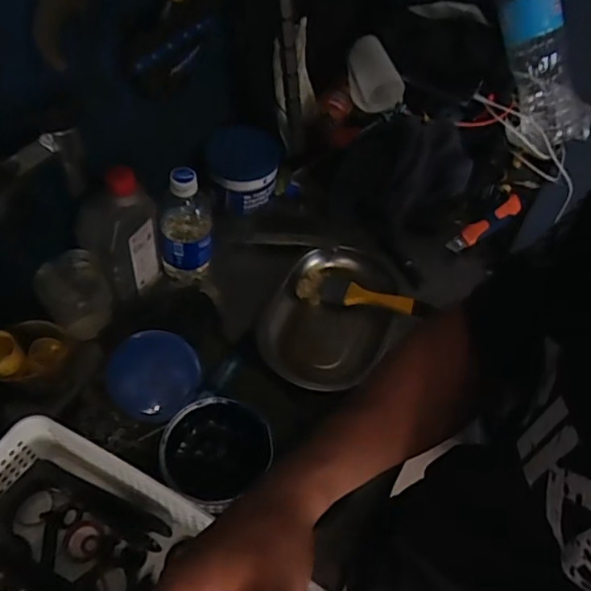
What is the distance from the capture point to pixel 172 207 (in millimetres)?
685

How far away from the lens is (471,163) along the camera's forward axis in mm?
846

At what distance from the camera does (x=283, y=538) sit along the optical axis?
0.319 m

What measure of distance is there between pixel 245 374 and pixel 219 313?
0.095 metres

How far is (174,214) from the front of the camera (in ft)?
2.277

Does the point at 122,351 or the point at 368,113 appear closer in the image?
the point at 122,351

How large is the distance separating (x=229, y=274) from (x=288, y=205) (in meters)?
0.140

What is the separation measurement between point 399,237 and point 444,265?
76 millimetres

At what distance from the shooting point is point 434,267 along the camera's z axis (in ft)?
2.616

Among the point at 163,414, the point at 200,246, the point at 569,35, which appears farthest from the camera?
the point at 569,35

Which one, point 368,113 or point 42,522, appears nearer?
point 42,522

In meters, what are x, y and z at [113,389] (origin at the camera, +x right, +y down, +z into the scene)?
(-0.200, 0.103, 0.621)

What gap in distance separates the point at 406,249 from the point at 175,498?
19.04 inches

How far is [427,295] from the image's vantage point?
765mm

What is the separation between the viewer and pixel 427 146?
83.7cm

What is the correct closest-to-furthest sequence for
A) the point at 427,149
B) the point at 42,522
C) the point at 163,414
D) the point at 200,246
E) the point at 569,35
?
the point at 42,522 → the point at 163,414 → the point at 200,246 → the point at 427,149 → the point at 569,35

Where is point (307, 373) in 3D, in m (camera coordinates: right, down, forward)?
(0.014, 0.092, 0.675)

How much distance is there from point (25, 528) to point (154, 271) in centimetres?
32.1

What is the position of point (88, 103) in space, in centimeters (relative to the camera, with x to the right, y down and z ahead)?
(-19.1, -17.7, 52.4)

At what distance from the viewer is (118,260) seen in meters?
0.621

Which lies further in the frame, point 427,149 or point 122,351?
point 427,149

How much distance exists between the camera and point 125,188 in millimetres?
593

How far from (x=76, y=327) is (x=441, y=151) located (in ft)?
1.846
